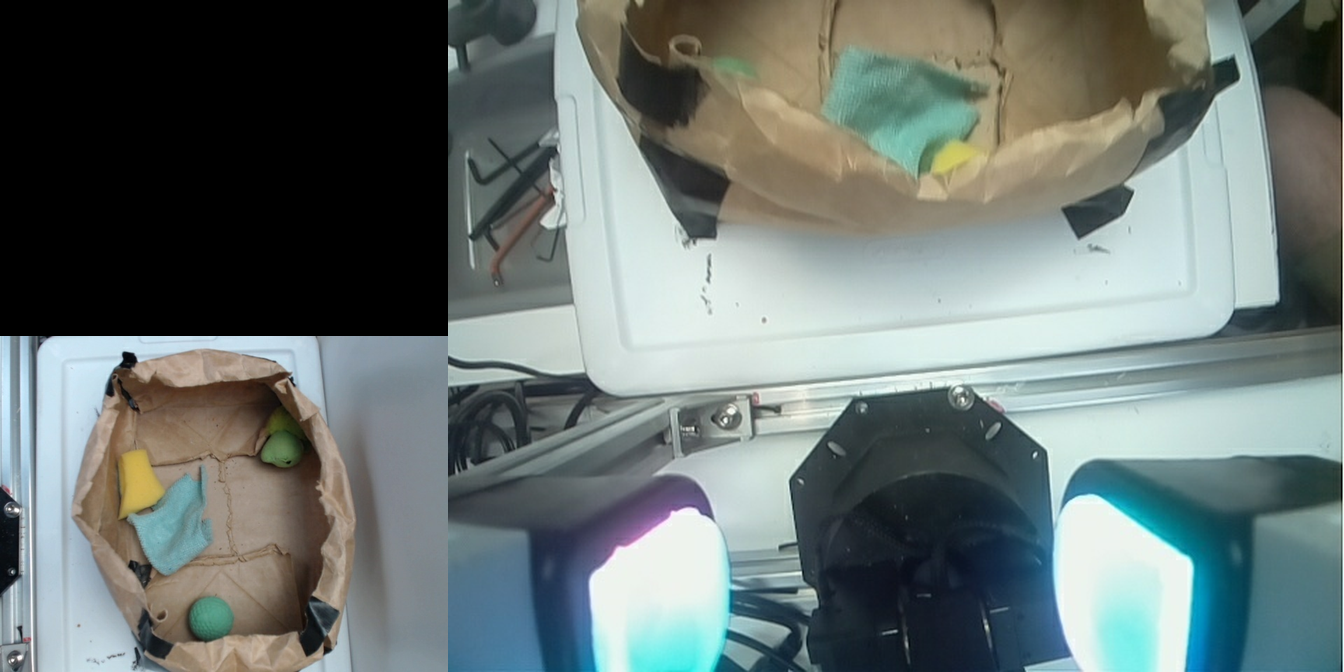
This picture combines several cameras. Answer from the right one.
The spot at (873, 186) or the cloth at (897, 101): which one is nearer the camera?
The spot at (873, 186)
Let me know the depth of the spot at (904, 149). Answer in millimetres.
269 millimetres
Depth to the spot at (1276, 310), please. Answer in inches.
12 inches
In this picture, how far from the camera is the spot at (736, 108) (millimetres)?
162 millimetres
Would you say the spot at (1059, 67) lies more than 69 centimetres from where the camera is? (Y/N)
N
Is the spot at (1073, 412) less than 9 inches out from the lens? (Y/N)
N
